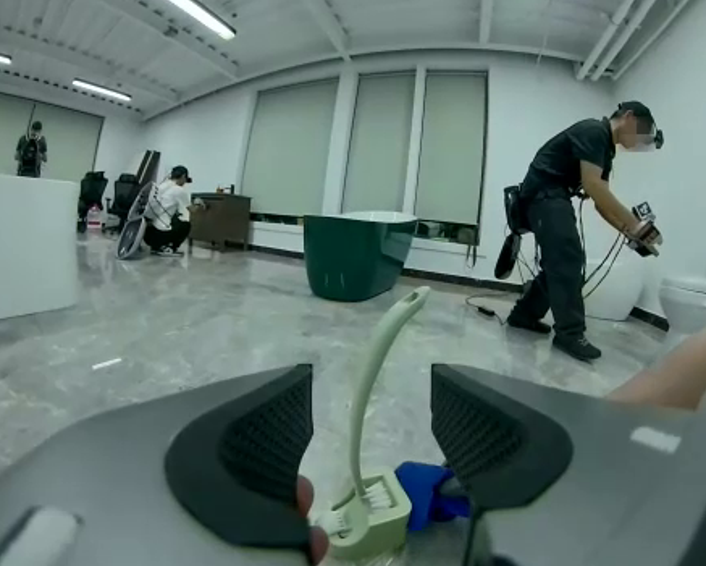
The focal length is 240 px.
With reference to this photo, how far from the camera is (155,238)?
6.879 feet

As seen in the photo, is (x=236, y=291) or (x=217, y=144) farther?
(x=217, y=144)

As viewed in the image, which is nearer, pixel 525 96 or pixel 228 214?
pixel 525 96

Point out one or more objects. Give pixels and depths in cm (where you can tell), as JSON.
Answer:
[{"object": "dark green tub", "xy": [354, 257], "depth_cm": 137.3}, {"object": "standing person", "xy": [563, 233], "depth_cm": 86.5}, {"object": "white toilet", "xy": [700, 304]}]

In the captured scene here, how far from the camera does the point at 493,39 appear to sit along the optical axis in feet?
5.172

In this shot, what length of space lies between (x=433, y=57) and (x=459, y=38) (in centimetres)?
39.7

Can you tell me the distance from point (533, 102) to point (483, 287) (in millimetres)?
2110

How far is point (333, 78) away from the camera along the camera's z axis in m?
2.585

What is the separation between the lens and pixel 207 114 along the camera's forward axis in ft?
10.879

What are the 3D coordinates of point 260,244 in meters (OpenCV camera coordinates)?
(-1.266, -0.501, 3.231)

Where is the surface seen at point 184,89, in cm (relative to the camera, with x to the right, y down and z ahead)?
(-323.8, -343.6, 325.0)

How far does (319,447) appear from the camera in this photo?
485 millimetres

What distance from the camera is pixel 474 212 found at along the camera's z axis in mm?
2347

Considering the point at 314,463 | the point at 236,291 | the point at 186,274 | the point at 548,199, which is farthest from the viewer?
the point at 186,274

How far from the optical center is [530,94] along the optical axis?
174.6cm

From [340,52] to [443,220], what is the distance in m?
2.423

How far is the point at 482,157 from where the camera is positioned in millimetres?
2193

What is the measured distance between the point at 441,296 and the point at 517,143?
6.053 feet
